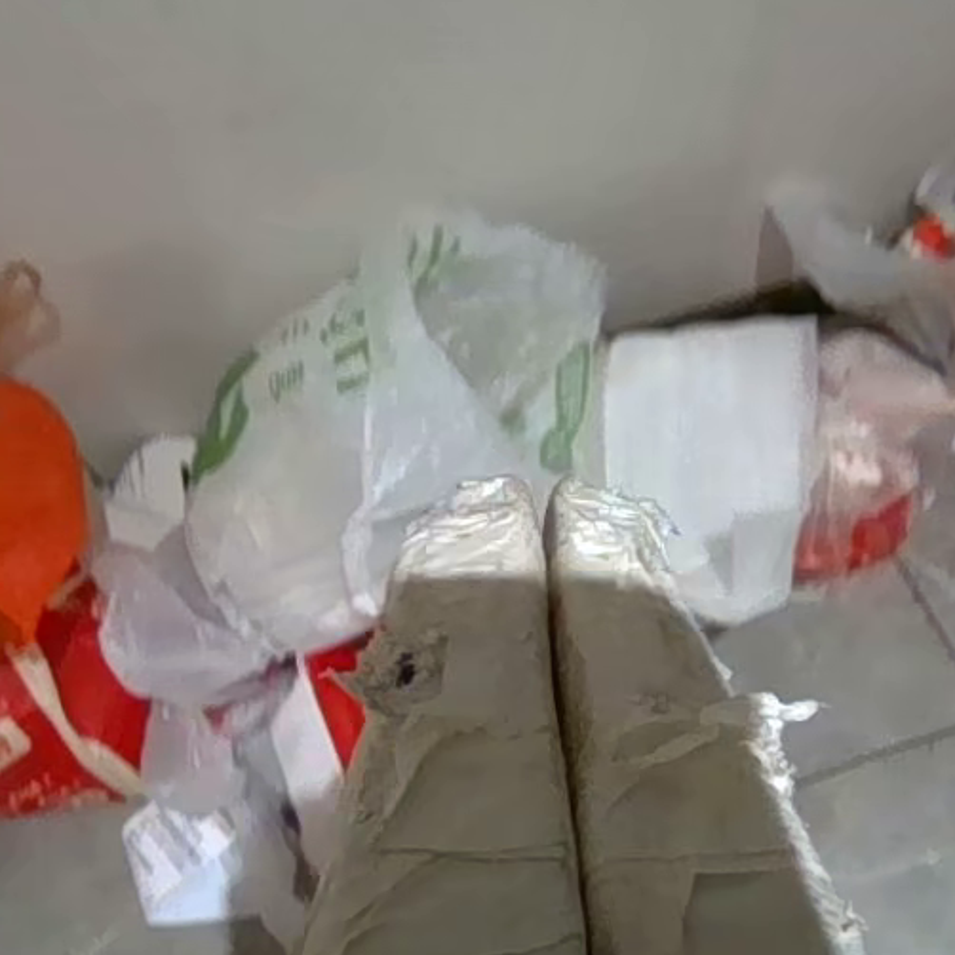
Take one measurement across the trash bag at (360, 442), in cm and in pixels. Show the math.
Actual span ≈ 32.4 cm
Endpoints: (198, 571), (591, 260)
Span in the image = √((591 − 198)² + (571 − 260)²) = 501 px
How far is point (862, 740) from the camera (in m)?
0.838
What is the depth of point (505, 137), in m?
0.774
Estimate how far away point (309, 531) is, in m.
0.696
